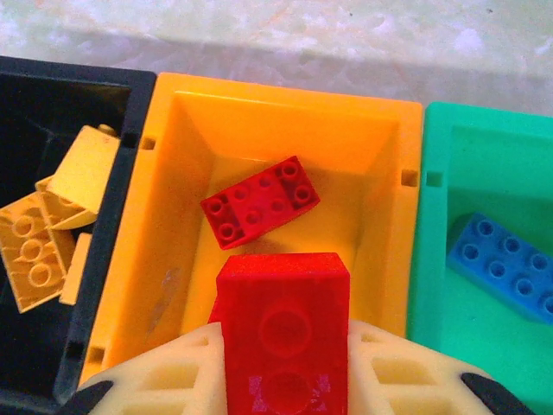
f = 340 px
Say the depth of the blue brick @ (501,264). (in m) The camera is separated from the blue brick @ (501,264) by 0.180 meters.
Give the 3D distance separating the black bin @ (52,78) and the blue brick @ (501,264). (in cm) The distance from the black bin @ (52,78) to the blue brick @ (501,264) is 24.6 centimeters.
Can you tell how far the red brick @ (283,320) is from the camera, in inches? From where the picture was taken, the red brick @ (283,320) is about 2.7 inches away.
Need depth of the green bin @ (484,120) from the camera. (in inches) The green bin @ (484,120) sits 5.5 inches from the camera.
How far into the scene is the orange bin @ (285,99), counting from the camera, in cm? From the viewpoint of this photo, the orange bin @ (285,99) is 14.7 centimeters away.
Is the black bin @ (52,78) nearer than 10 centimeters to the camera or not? no
